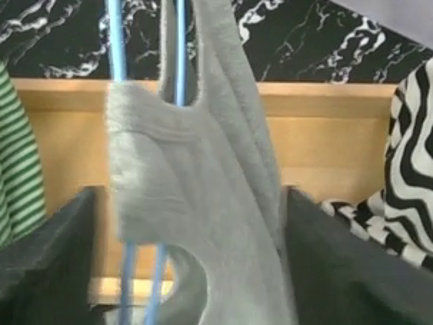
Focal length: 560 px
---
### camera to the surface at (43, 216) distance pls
approximately 0.521 m

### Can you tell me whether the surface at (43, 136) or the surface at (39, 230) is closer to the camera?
the surface at (39, 230)

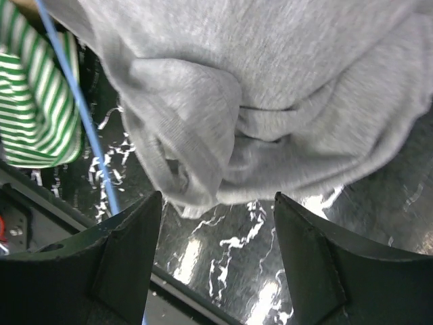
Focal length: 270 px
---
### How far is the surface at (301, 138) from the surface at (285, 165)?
approximately 0.020 m

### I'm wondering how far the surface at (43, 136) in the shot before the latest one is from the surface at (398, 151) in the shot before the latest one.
approximately 0.434 m

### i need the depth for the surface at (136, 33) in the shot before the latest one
approximately 0.719 m

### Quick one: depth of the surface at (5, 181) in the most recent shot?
approximately 0.391 m

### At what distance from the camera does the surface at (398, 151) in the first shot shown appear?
approximately 0.360 m

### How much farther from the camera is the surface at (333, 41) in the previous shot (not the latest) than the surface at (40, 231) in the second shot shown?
0.324 m

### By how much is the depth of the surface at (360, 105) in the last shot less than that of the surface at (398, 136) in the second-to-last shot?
0.252 m

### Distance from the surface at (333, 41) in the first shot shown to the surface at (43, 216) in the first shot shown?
approximately 0.409 m

